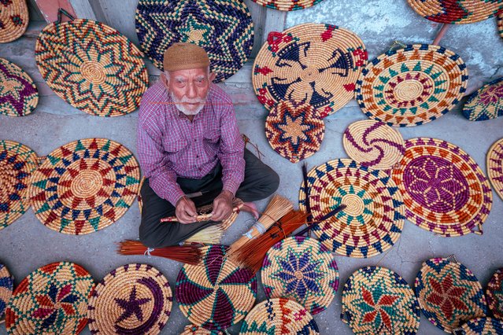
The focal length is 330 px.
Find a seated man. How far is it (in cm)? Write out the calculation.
Location: (193, 152)
Opposite edges: (186, 43), (196, 232)
Apparent span = √((196 - 186)² + (232 - 43)²) = 189 px
True span ≈ 84.2 cm
Depth = focal length · true span / apparent span = 330 · 84.2 / 189 = 147.0 cm
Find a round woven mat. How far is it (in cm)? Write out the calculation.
Location: (309, 67)
Opposite edges: (252, 75), (366, 58)
Apparent span = √((366 - 252)² + (75 - 58)²) = 115 px
True span ≈ 67.2 cm
Depth = focal length · true span / apparent span = 330 · 67.2 / 115 = 192.8 cm
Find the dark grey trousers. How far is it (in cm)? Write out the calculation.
Location: (210, 190)
Opposite edges: (139, 230), (271, 170)
Apparent span = √((271 - 139)² + (230 - 170)²) = 145 px
True span ≈ 72.0 cm
Depth = focal length · true span / apparent span = 330 · 72.0 / 145 = 163.9 cm
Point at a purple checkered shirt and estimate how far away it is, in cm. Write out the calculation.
Location: (188, 141)
Opposite edges: (138, 130), (243, 154)
Apparent span = √((243 - 138)² + (154 - 130)²) = 108 px
True span ≈ 47.9 cm
Depth = focal length · true span / apparent span = 330 · 47.9 / 108 = 146.4 cm
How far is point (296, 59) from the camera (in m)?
1.887
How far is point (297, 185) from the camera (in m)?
1.974
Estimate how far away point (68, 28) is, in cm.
167.7
